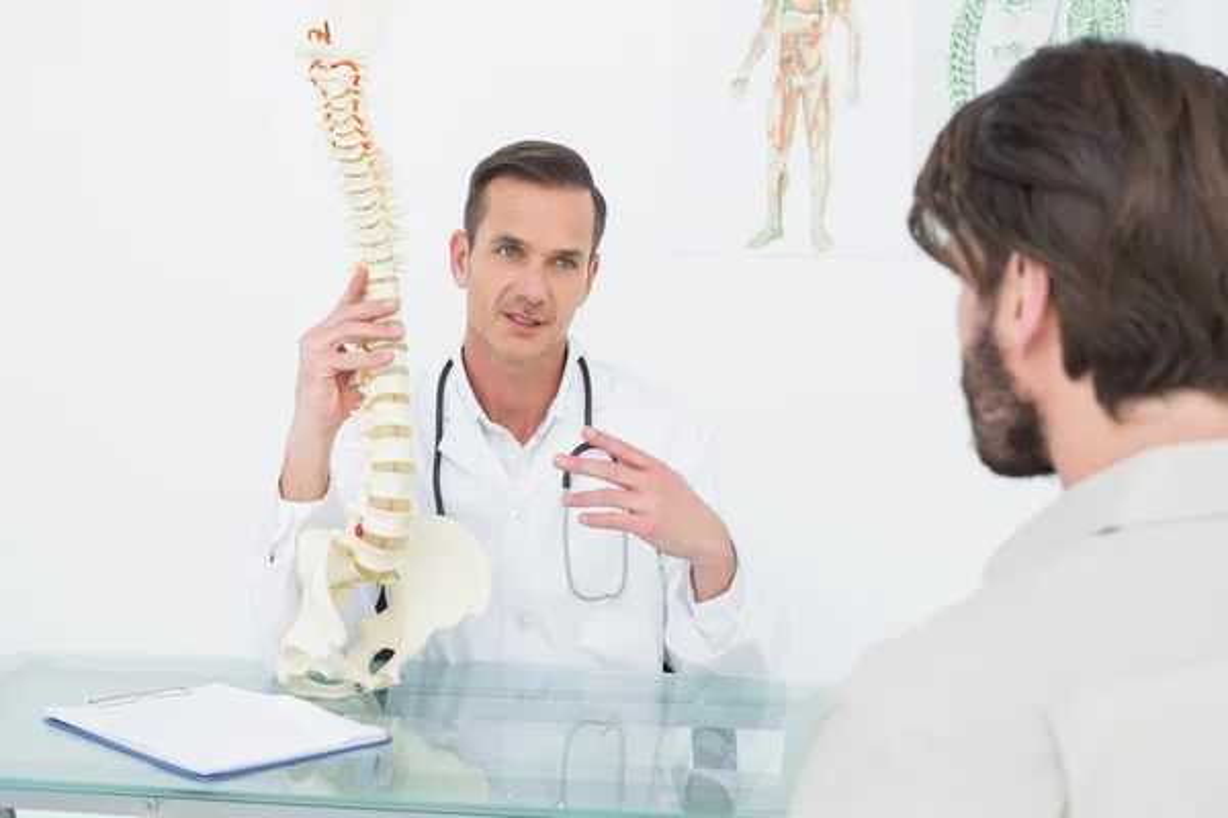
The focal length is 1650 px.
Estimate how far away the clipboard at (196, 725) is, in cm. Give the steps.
Edge pixels: (45, 714), (389, 740)
True span ≈ 38.6 cm
Span in pixels = √((389 - 45)² + (740 - 714)²) = 345 px
Distance from the camera = focal length × true span / span in pixels = 1650 × 38.6 / 345 = 184.6 cm
